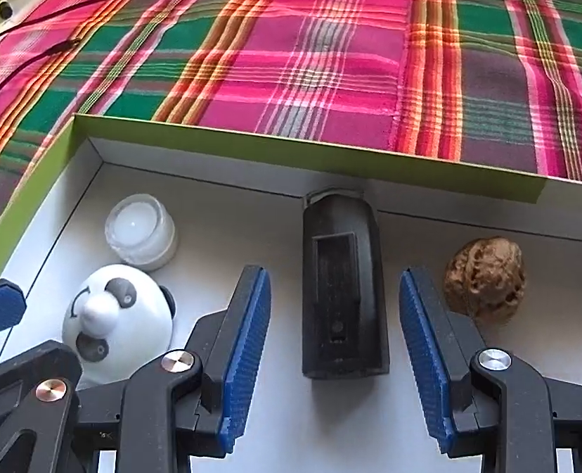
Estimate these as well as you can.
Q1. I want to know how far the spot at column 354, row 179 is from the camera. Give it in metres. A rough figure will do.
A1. Around 0.16 m

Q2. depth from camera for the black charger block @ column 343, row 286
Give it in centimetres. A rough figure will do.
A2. Around 13 cm

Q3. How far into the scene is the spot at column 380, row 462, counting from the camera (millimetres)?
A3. Around 125 mm

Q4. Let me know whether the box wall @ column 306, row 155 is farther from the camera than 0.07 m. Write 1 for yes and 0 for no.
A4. 1

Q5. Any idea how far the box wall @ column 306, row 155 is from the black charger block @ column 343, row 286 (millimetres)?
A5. Around 50 mm

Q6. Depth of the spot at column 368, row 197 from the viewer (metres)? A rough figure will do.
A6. Around 0.16 m

